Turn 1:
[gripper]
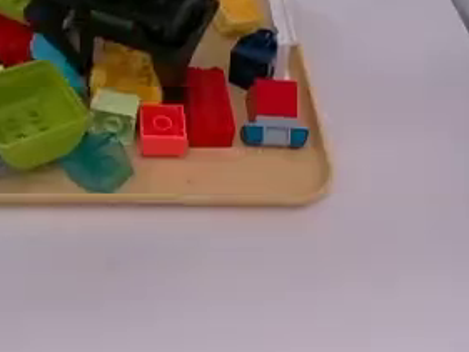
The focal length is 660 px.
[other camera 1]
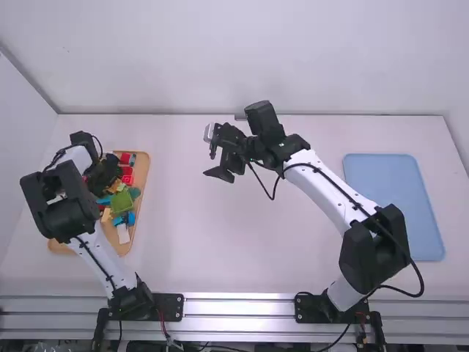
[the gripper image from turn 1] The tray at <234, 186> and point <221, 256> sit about 2.4 inches from each other.
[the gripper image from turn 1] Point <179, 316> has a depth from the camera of 15.7 inches.
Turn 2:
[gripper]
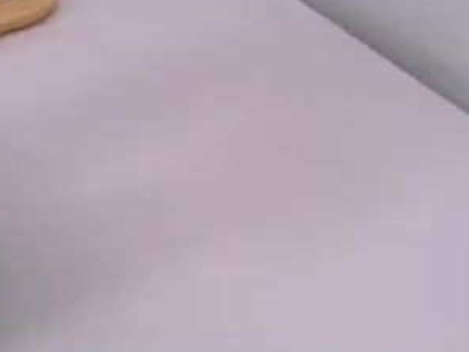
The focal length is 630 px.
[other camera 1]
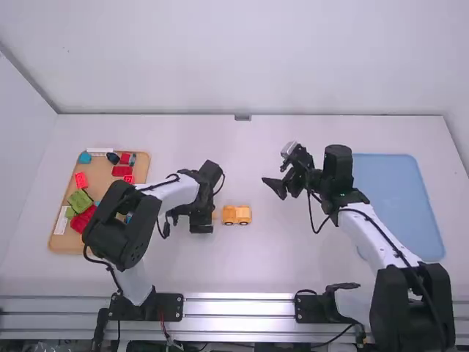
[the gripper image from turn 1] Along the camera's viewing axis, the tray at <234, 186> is 18.5 inches out.
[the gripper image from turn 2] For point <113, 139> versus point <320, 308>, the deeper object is point <113, 139>.
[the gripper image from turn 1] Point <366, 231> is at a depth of 18.5 inches.
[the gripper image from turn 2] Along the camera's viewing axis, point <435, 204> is 16.3 inches out.
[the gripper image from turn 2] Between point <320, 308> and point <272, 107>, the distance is 6.8 inches.
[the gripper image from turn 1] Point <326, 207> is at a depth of 18.8 inches.
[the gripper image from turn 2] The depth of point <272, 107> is 18.5 inches.
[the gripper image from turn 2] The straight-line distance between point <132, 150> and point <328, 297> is 6.5 inches.
